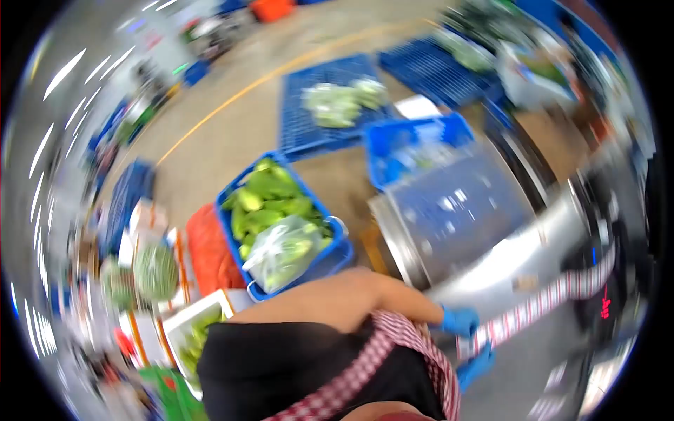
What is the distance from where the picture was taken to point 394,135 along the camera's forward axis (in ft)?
4.726

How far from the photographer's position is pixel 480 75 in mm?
1318

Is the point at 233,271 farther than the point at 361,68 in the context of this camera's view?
No

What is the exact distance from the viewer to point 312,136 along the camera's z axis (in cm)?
161.6

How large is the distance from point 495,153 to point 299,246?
3.133 ft

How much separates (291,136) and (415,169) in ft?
3.445

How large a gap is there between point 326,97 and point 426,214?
48.70 inches

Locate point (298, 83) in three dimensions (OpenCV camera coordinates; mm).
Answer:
(-352, -1264, 1915)

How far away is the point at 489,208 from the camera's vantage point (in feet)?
2.358

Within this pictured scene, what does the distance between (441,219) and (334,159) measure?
1.045 m

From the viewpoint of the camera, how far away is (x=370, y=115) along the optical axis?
5.129 ft

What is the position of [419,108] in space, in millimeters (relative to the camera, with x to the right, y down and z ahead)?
(686, -788, 1472)

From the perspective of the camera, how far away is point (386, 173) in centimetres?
145.7

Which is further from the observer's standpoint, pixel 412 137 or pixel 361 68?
pixel 361 68

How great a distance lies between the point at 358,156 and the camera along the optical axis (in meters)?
1.576

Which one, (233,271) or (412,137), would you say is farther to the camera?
(412,137)

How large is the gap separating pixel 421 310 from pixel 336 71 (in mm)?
2144

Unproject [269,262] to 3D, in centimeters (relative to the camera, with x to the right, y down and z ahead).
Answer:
(-21.9, 18.6, 70.6)

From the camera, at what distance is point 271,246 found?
0.702 metres

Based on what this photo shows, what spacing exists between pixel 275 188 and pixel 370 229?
72.3 centimetres

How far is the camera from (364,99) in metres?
1.513
